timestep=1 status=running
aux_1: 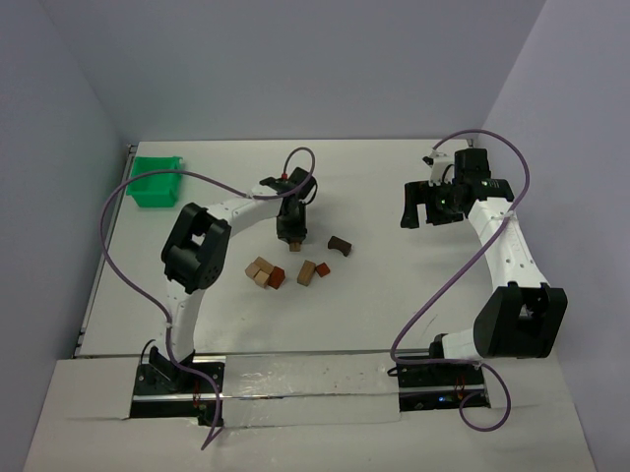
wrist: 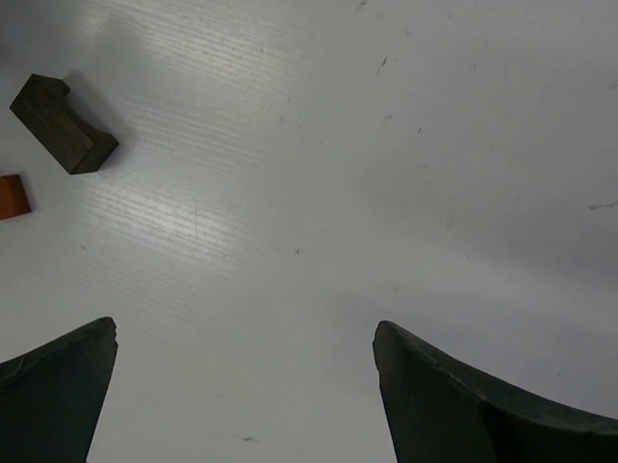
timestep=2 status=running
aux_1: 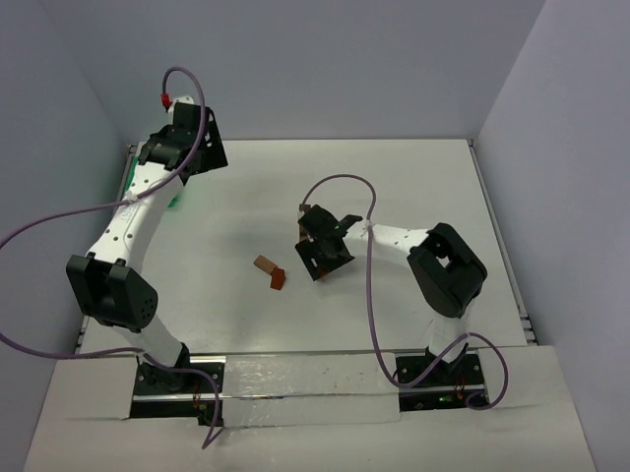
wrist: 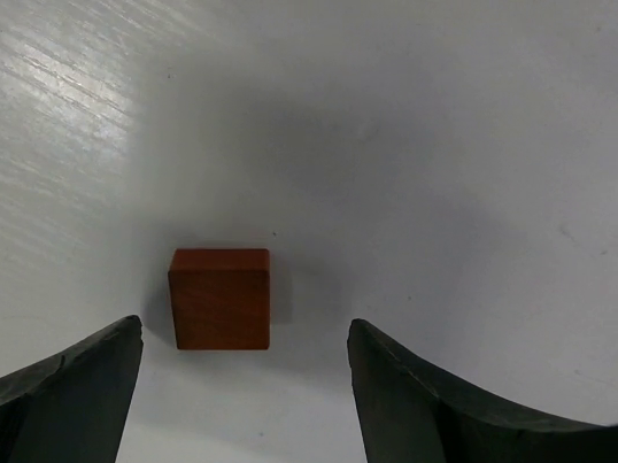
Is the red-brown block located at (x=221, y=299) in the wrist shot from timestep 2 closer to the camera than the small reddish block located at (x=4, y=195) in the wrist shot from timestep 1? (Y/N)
Y.

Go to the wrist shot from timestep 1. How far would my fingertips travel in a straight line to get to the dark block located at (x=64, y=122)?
0.214m.

